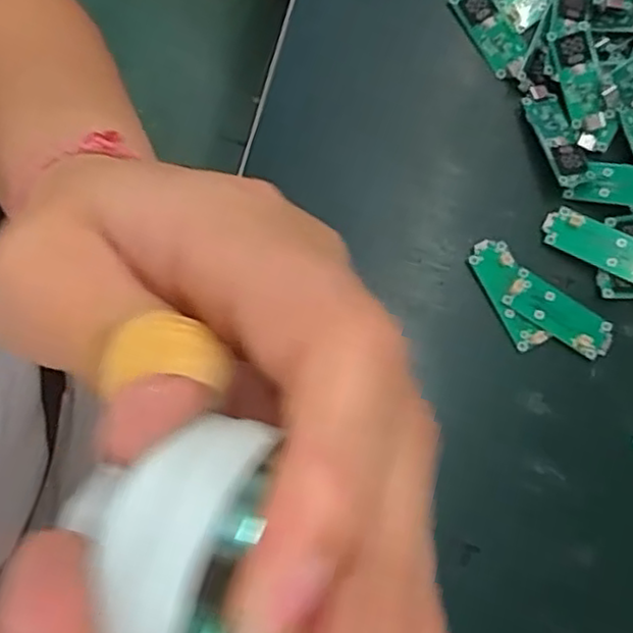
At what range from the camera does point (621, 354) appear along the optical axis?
0.308 meters

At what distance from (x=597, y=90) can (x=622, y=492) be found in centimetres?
18.0

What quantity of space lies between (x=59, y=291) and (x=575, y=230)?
255mm

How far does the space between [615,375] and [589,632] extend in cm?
10.8

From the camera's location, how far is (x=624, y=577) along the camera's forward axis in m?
0.294

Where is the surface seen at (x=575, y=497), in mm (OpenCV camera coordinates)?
(111, 77, 299)

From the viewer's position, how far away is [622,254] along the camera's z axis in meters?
0.306

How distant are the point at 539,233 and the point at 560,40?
9.3 cm

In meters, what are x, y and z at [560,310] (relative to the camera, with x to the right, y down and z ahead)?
(0.108, -0.003, 0.307)

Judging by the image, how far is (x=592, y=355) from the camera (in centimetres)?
30.5

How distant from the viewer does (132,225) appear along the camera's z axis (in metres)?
0.118

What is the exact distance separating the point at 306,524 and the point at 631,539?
26.2 centimetres

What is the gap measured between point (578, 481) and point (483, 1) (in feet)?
0.742

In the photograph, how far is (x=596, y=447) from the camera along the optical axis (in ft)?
0.994

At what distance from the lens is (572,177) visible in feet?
1.017

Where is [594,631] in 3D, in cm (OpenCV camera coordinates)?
(11.6, 13.1, 29.3)

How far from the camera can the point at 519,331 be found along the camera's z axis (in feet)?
1.004

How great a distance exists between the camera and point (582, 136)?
315mm
